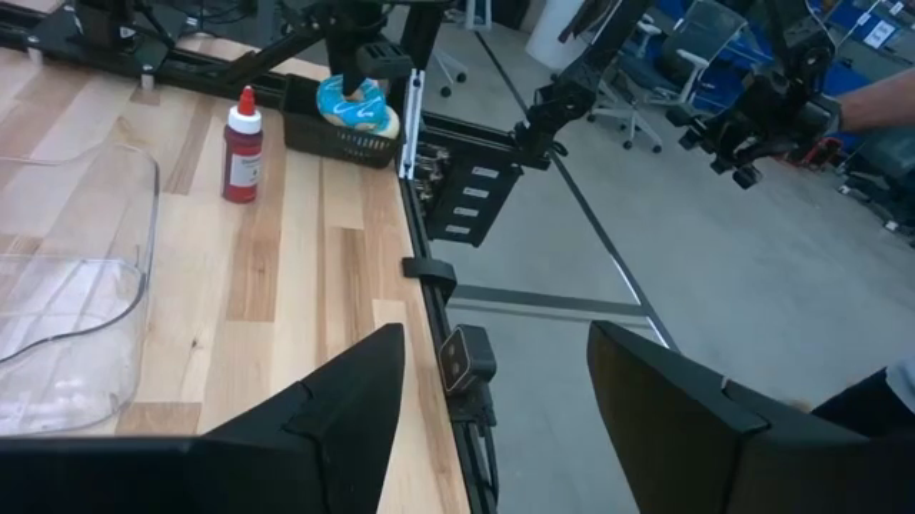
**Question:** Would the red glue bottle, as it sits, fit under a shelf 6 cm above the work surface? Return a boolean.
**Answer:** false

